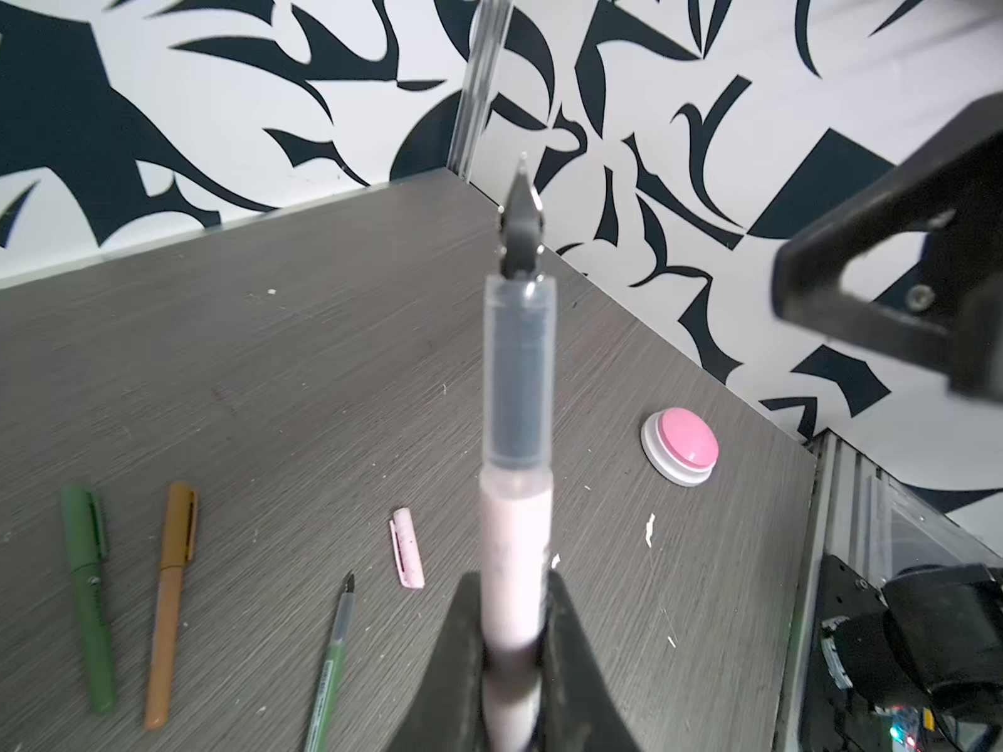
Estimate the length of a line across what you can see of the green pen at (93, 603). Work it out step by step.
Real size ~ 13.4 cm
Endpoints: (78, 485), (107, 712)
Size in pixels = sqrt((107 - 78)**2 + (712 - 485)**2) = 229 px
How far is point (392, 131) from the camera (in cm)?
64.3
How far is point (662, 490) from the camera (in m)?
0.45
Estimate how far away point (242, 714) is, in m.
0.25
